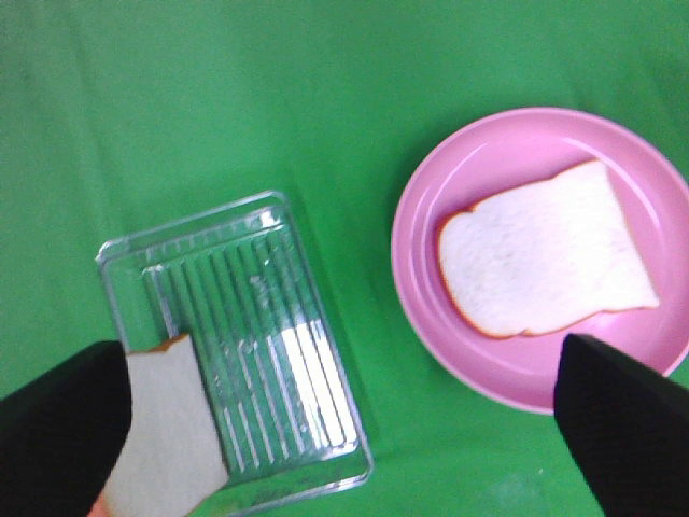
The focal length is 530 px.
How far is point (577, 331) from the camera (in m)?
0.379
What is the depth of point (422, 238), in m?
0.385
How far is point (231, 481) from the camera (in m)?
0.385
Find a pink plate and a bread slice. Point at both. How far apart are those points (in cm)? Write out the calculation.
Pink plate: pixel (515, 148), depth ≈ 39.3 cm
Bread slice: pixel (542, 257), depth ≈ 36.6 cm
Difference across the image ≈ 8.0 cm
Depth difference = 39.3 − 36.6 = 2.7 cm
Straight-line distance = √(difference across the image² + depth difference²) = √(8.0² + 2.7²) = 8.4 cm
